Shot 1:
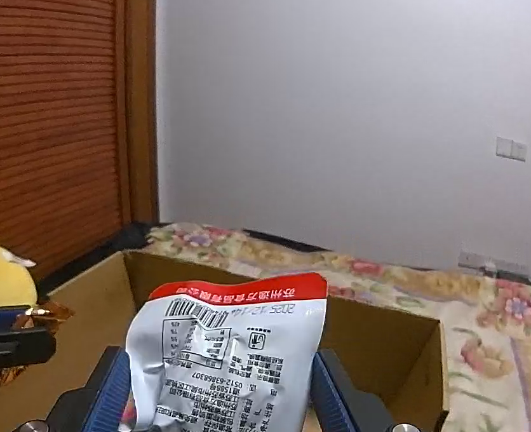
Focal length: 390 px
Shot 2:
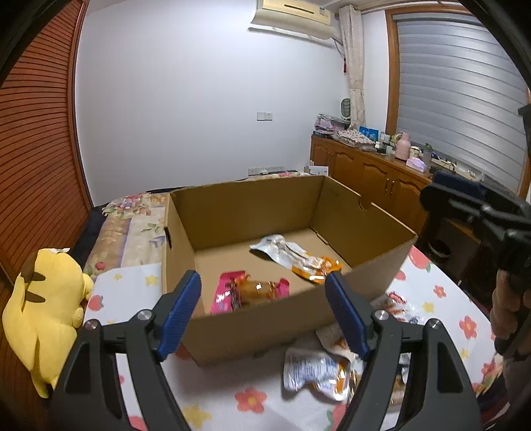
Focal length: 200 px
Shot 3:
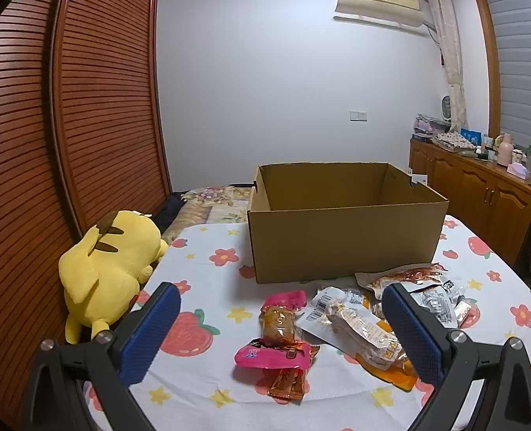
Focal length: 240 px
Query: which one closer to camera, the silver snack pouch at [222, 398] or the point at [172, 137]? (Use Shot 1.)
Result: The silver snack pouch at [222, 398].
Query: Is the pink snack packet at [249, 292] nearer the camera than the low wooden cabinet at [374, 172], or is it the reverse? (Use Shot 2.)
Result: The pink snack packet.
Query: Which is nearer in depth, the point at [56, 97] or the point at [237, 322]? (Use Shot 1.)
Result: The point at [237, 322].
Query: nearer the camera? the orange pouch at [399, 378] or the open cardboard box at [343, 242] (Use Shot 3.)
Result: The orange pouch.
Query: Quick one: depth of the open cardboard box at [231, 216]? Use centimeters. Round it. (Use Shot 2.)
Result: ~36cm.
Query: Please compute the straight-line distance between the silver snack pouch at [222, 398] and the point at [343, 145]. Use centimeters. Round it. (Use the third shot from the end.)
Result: ~191cm.
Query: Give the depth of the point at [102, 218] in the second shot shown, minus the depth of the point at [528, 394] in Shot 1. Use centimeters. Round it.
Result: 14cm.
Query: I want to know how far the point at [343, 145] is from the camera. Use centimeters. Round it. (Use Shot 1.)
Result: ~192cm.
